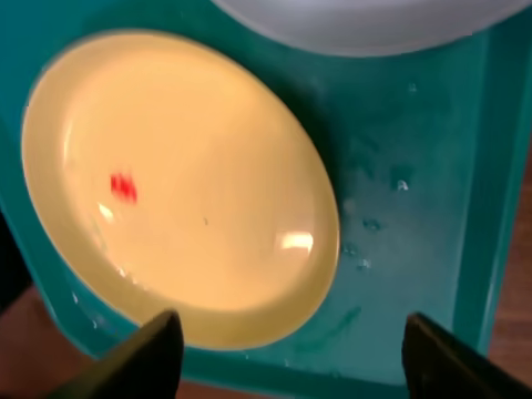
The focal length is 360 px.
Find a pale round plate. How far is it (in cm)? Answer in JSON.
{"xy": [177, 182], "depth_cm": 20.5}
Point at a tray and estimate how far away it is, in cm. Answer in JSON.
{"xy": [417, 118], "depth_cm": 16.1}
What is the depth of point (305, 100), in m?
0.170
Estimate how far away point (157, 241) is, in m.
0.229
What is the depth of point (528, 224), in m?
0.170
